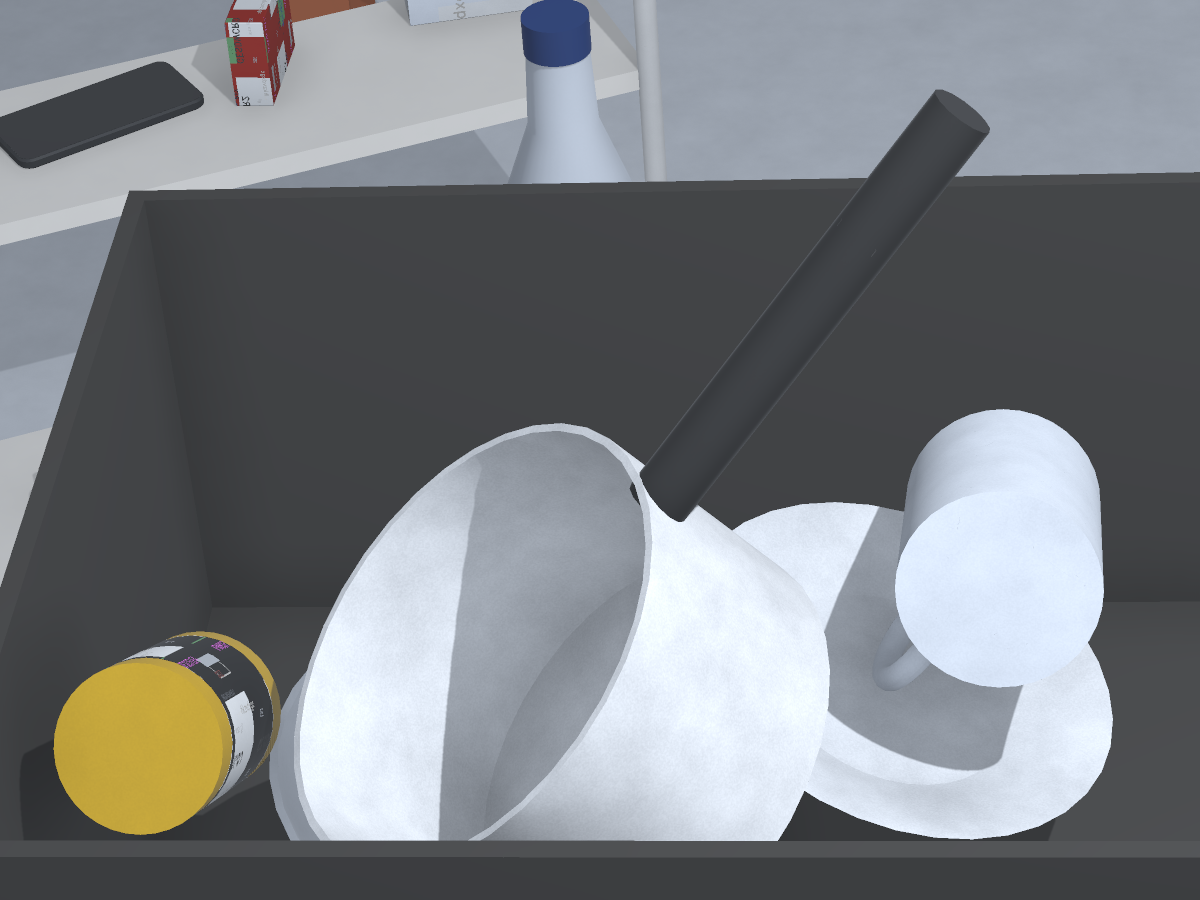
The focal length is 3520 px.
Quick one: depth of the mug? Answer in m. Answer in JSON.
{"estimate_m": 1.31}
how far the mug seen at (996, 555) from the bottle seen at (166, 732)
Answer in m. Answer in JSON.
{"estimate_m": 0.32}
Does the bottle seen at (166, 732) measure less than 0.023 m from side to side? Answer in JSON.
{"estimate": false}
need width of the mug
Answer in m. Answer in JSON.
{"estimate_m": 0.08}
